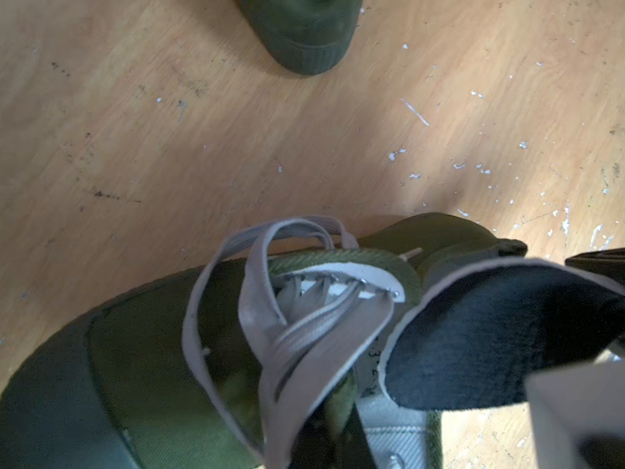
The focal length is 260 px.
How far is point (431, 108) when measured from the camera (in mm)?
224

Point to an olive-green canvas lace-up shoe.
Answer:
(144, 364)

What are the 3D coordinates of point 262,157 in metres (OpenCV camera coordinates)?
(-0.037, -0.054, 0.197)

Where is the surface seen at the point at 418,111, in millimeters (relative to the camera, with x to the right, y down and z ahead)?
(92, -99, 221)

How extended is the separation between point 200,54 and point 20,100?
0.363 feet

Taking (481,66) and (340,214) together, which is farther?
(481,66)

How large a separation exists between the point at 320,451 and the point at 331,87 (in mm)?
213

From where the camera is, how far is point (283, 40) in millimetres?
164

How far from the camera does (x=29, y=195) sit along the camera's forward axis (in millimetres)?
171

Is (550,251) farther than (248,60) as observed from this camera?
Yes

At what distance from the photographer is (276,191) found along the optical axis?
0.20 metres

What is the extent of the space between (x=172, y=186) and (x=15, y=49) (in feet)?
0.38

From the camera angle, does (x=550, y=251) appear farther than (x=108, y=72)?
Yes

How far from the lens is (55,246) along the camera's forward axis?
0.569 ft

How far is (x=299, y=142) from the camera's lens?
202 millimetres

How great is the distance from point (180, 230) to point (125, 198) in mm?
39

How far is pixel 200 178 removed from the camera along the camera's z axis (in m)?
0.19

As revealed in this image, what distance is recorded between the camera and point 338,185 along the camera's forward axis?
8.19 inches
